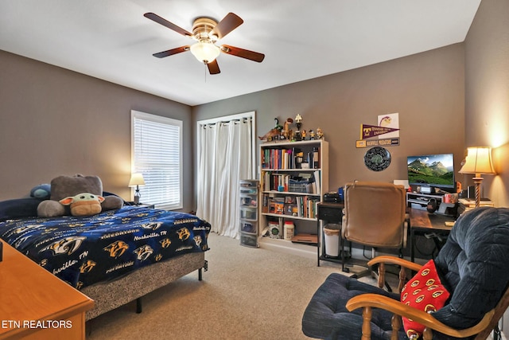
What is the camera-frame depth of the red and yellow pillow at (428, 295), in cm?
120.0
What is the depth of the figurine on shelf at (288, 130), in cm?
373.8
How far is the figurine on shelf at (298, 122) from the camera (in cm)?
372.3
